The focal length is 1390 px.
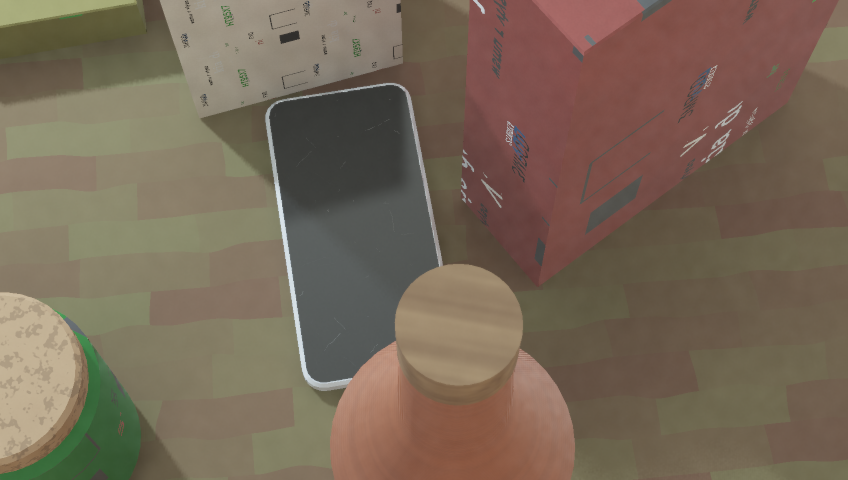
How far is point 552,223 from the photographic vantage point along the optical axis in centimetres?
58.0

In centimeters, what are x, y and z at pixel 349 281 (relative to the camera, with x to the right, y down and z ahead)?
(-3.4, 1.9, 64.2)

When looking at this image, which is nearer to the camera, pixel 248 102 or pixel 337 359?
pixel 337 359

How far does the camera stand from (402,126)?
0.672 metres

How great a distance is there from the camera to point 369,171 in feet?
2.176

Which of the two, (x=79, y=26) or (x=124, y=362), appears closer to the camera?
(x=124, y=362)

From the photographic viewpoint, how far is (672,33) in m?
0.490

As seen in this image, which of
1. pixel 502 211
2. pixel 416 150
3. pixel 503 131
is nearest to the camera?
pixel 503 131

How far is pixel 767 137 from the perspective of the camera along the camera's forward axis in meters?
0.678

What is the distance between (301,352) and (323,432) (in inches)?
1.47

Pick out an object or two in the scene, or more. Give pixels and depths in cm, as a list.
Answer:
- phone [349, 221]: 65.4 cm

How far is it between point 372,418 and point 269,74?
30.1 cm

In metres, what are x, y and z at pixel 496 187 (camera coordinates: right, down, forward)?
(0.032, -0.023, 0.610)

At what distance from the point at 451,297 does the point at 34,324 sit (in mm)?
256

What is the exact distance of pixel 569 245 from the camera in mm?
626

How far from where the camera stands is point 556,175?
0.537m

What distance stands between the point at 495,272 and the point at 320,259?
0.269ft

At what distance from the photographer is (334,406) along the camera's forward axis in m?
0.628
